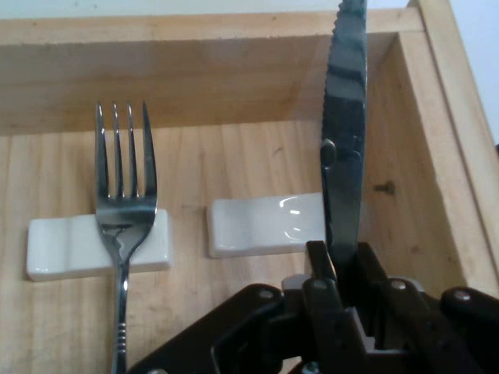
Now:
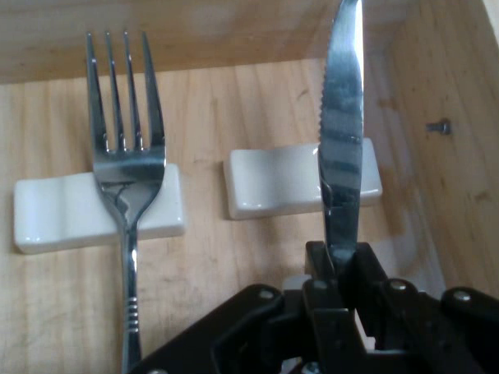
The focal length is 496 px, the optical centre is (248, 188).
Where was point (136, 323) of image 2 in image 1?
[124, 345]
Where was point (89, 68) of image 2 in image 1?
[97, 130]
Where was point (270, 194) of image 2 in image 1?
[245, 237]
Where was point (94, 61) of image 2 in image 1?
[102, 125]
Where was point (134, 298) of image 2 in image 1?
[123, 324]
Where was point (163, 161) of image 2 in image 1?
[154, 207]
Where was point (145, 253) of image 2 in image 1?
[135, 285]
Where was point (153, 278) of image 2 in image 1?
[140, 306]
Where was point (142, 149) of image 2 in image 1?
[138, 195]
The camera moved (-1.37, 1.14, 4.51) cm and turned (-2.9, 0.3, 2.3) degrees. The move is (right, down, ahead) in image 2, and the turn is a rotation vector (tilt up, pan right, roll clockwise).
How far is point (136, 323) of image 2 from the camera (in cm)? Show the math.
Match in image 1: (124, 345)
Lens distortion: small
Corrected for the turn = (124, 345) rotated by (2.9, -0.3, -2.3) degrees = (129, 323)
Parallax in x = 129 - 136 = -7 px, too small to triangulate
Depth ~ 22.3 cm
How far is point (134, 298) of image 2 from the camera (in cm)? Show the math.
Match in image 1: (123, 324)
Lens distortion: small
Corrected for the turn = (123, 324) rotated by (2.9, -0.3, -2.3) degrees = (127, 302)
Parallax in x = 127 - 134 = -7 px, too small to triangulate
Depth ~ 22.7 cm
